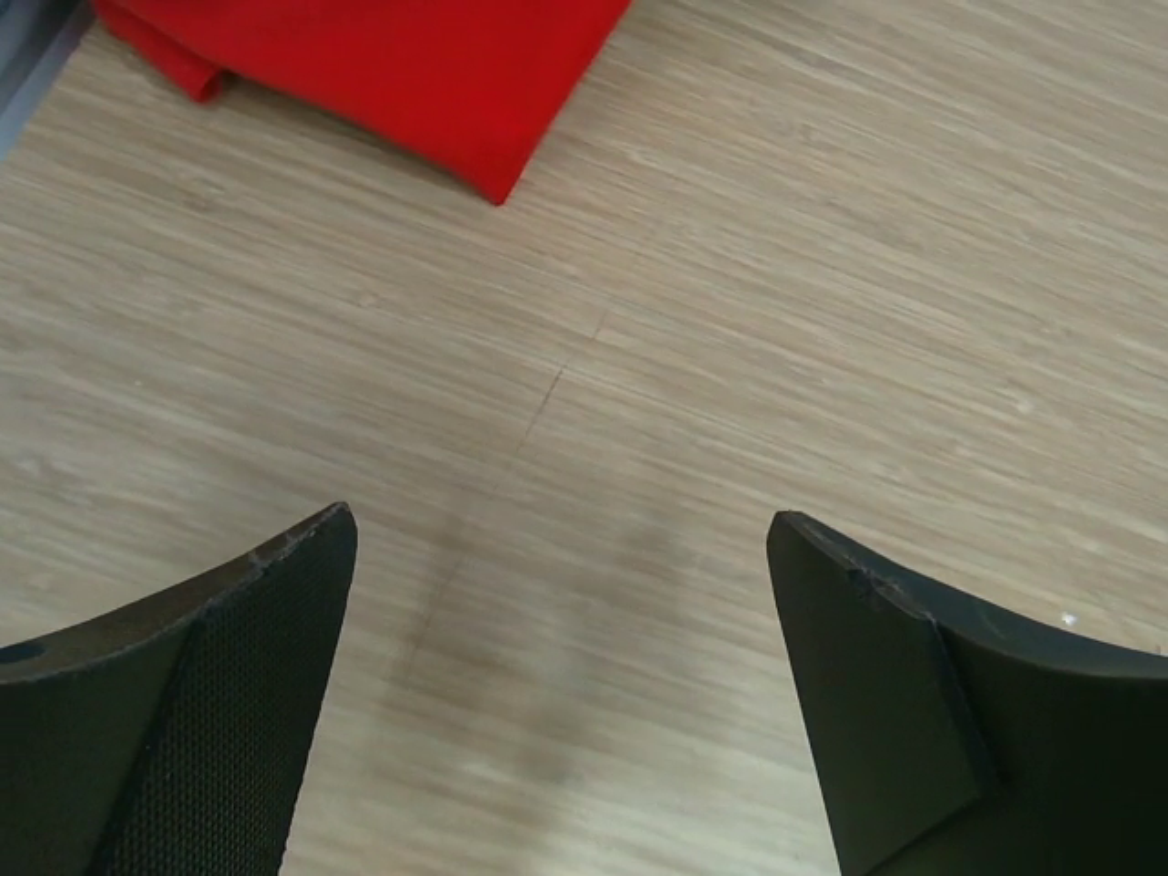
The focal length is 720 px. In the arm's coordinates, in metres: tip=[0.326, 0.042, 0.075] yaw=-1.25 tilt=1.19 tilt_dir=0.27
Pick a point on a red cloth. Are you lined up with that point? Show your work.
Red cloth: pixel (460, 81)
Where the gripper would land, going straight down: (543, 568)
Error right in the picture ≈ -0.030 m
Error up in the picture ≈ 0.135 m
Picture right, in the arm's axes = (cos(yaw), sin(yaw)) = (cos(-1.25), sin(-1.25)) = (0.315, -0.949)
Picture up, in the arm's axes = (-sin(yaw), cos(yaw)) = (0.949, 0.315)
Move = error right × picture right + error up × picture up = -0.030 × (0.315, -0.949) + 0.135 × (0.949, 0.315) = (0.119, 0.071) m
Target = tip + move = (0.326, 0.042) + (0.119, 0.071) = (0.445, 0.113) m
Length of the move = √(0.119² + 0.071²) = 0.139 m
Lined up (within 0.02 m)? 0.139 ≥ 0.02, so no
